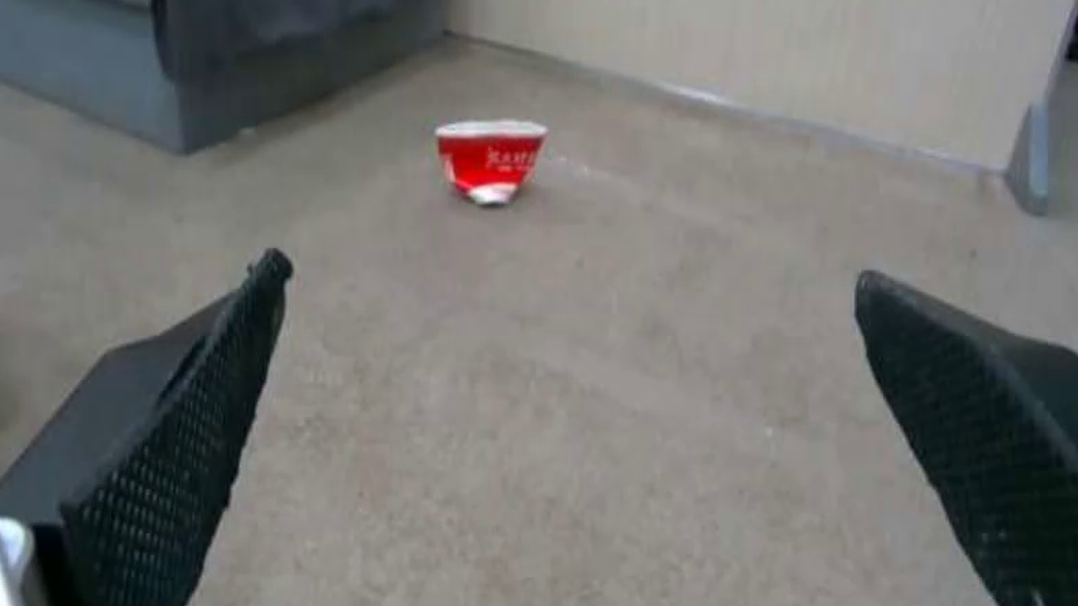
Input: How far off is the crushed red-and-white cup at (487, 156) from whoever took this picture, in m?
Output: 0.966 m.
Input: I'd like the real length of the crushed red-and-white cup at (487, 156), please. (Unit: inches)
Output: 5.3 in.
